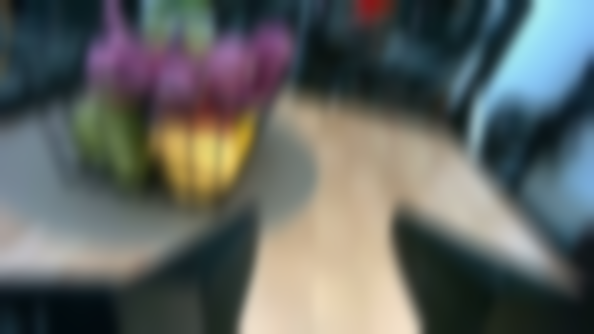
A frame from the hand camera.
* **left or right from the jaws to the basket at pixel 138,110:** left
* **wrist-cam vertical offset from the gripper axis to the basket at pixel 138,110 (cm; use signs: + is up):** 1
